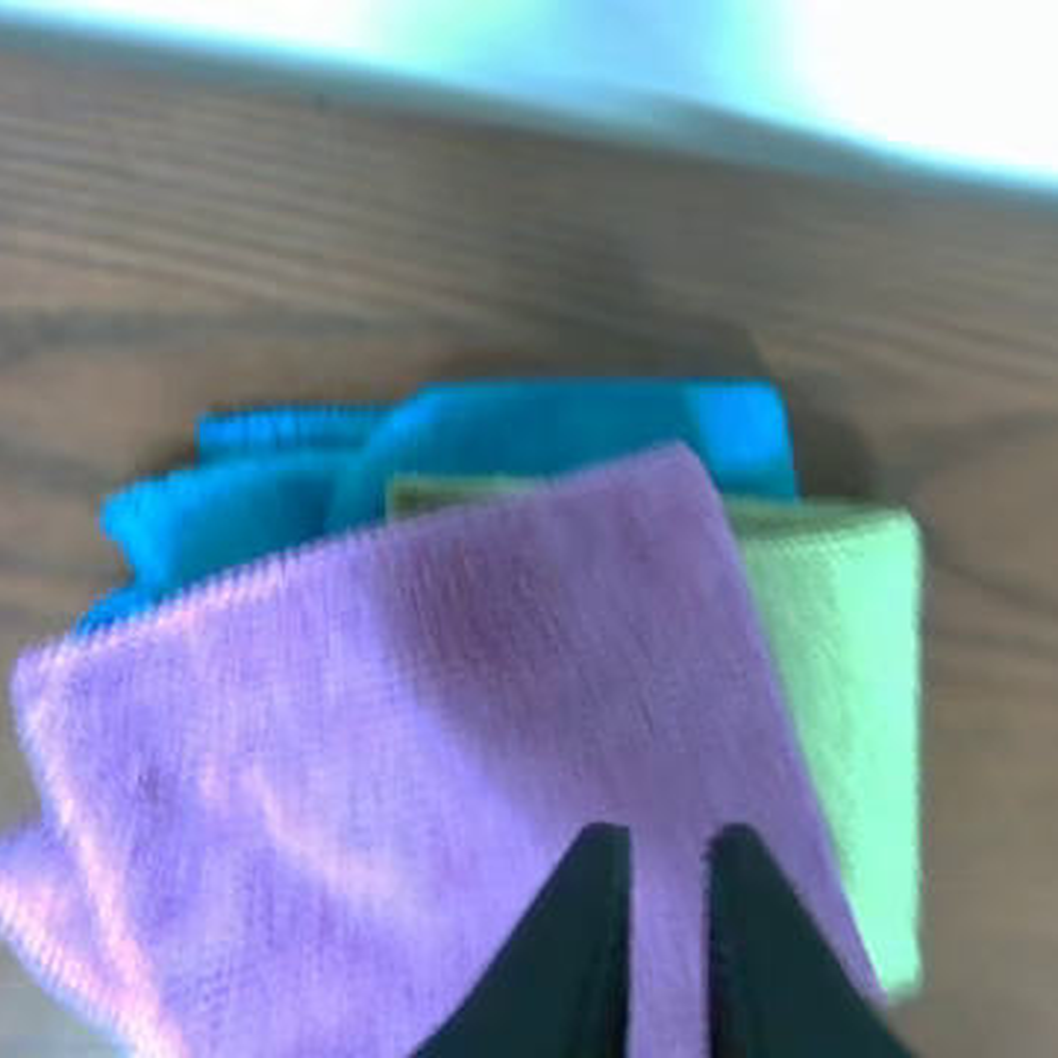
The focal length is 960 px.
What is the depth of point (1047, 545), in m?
0.31
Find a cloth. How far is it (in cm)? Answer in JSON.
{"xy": [336, 745], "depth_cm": 18.1}
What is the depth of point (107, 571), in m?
0.25
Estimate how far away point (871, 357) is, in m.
0.30
